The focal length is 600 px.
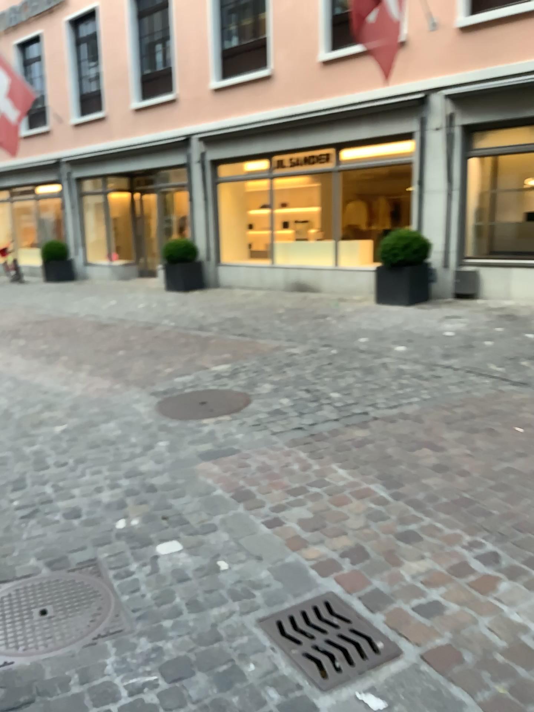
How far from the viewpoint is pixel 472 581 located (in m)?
2.12

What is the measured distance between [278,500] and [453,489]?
0.83 metres

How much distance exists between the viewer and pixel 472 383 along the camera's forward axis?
4570 mm

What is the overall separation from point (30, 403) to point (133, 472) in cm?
188

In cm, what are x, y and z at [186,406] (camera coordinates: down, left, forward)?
(43, 59, 443)

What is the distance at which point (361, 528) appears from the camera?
254cm

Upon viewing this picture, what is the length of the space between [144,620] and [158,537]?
55 cm

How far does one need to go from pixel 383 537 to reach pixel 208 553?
72 cm

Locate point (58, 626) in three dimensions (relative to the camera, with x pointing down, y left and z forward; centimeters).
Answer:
(93, 69, 200)

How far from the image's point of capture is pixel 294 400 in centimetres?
443

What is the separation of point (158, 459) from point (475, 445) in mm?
1797

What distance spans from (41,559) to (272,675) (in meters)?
1.14

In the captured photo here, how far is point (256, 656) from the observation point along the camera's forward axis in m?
1.81

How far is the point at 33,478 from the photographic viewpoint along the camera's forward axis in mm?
3176

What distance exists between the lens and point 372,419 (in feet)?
12.8

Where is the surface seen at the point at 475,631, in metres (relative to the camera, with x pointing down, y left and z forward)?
(0.88, -0.65, 1.86)

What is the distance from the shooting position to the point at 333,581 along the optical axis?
2191 millimetres

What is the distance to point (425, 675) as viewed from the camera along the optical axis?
1698 mm
